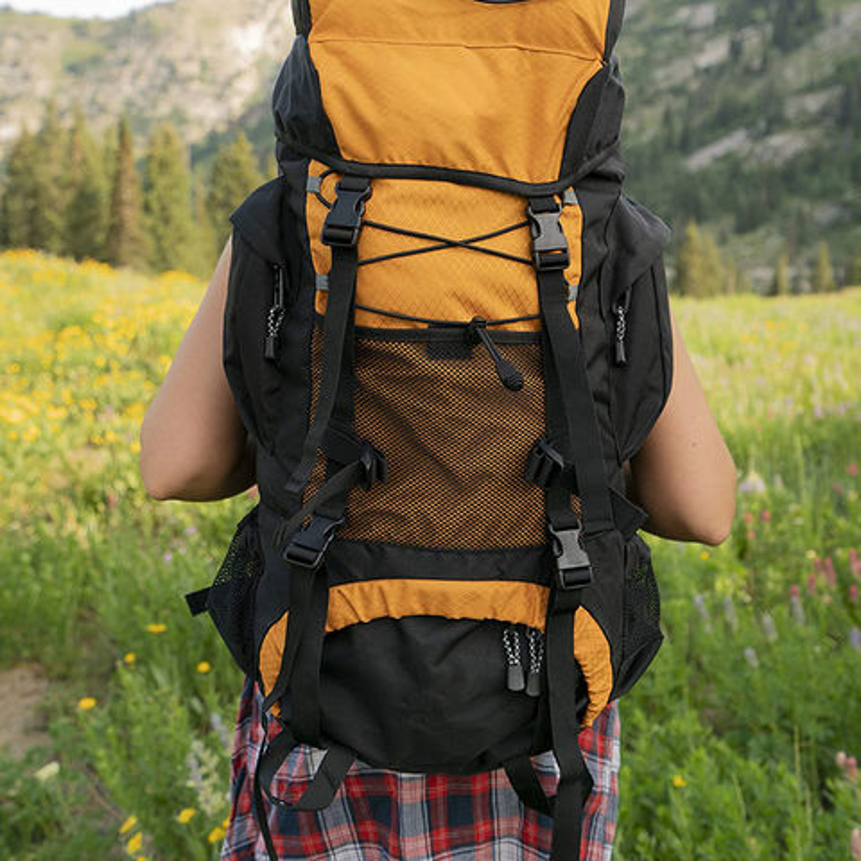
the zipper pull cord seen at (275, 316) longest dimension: 83 millimeters.
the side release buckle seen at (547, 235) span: 60 millimeters.
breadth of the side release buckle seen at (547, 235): 27 millimeters.
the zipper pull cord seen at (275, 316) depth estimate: 1201 millimeters.
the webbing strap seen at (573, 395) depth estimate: 1155 millimeters.
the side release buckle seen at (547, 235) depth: 1140 millimeters.
